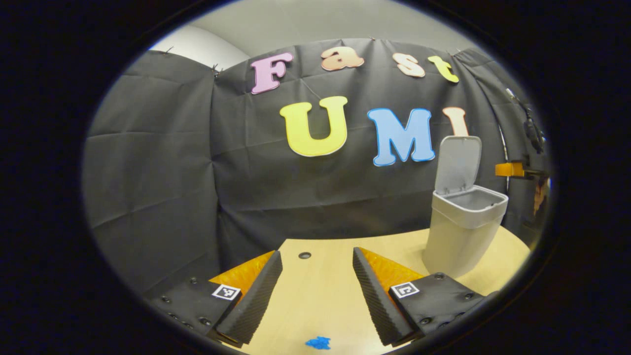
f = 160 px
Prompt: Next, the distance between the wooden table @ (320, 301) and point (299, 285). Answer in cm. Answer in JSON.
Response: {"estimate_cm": 11.3}

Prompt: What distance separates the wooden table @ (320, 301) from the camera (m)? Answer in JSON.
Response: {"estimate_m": 0.338}

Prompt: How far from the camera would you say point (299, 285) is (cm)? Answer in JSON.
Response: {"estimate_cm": 42.9}

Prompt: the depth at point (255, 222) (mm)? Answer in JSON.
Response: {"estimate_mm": 810}

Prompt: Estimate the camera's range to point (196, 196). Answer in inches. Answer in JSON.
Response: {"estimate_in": 28.3}

